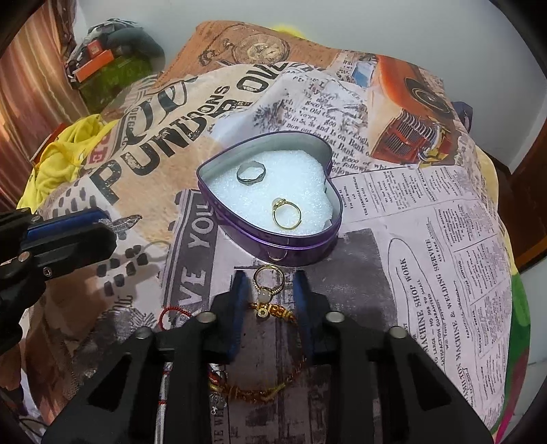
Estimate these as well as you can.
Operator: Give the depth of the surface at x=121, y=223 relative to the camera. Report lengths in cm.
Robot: The surface at x=121, y=223 sits about 10.7 cm away.
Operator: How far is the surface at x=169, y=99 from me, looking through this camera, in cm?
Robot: 24.0 cm, roughly.
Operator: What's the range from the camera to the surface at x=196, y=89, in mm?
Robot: Maybe 242 mm.
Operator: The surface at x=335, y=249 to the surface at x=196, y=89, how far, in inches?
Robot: About 10.8 in.
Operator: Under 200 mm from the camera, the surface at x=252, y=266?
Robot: Yes
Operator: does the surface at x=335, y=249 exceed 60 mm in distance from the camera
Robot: Yes
